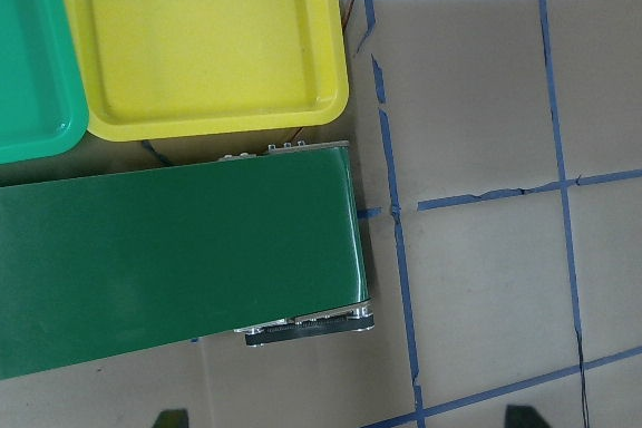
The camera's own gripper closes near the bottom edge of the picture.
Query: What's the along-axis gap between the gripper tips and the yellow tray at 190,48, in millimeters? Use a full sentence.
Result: The approach depth from the fingertips to the yellow tray at 190,48 is about 368 millimeters.
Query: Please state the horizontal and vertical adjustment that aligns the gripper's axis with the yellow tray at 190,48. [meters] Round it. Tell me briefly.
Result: It's 0.13 meters to the left and 0.21 meters up.
